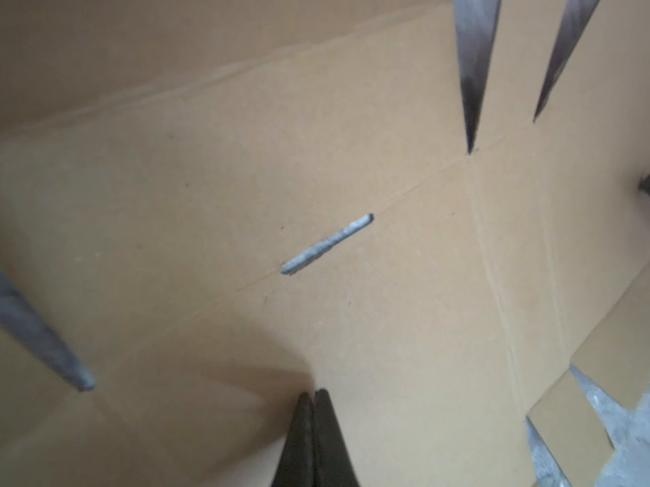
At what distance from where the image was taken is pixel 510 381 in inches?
5.90

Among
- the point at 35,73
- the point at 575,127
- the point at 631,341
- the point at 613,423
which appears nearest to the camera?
the point at 35,73

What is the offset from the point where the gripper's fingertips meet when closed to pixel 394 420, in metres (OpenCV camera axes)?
(0.034, 0.016, 0.021)

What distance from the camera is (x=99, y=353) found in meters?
0.067

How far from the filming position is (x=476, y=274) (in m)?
0.127

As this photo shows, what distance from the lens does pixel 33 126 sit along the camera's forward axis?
5.9 centimetres

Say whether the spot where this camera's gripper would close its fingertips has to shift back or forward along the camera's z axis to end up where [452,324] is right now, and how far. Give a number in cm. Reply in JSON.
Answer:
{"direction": "forward", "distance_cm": 3.1}

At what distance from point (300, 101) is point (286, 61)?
0.011 meters

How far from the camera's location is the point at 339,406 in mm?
102

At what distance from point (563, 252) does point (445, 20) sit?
133 mm

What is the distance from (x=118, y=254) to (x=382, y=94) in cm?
9.3

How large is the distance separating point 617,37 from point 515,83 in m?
0.087

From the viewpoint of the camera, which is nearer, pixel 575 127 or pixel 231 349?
pixel 231 349

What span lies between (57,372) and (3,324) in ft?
0.052

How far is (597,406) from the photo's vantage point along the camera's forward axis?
20.6 cm

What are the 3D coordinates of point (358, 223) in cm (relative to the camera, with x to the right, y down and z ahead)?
(1.1, -0.6, 9.7)

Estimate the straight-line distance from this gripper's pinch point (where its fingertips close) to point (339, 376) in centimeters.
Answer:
1.5

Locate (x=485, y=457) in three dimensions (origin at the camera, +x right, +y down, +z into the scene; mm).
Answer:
(86, 108, 147)

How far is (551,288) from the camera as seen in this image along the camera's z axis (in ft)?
0.520

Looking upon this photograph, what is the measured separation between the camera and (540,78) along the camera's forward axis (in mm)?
133

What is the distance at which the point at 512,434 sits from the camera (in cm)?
15.7

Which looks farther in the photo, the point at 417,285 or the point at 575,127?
the point at 575,127

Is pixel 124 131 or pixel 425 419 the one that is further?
pixel 425 419

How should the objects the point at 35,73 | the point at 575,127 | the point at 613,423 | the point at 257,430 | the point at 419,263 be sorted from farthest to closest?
the point at 613,423, the point at 575,127, the point at 419,263, the point at 257,430, the point at 35,73

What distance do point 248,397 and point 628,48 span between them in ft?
0.840

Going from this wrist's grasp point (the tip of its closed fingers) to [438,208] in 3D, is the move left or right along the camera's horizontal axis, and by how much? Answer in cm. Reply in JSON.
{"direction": "right", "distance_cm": 5.0}

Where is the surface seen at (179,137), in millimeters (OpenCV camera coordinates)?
(-38, -26, 71)
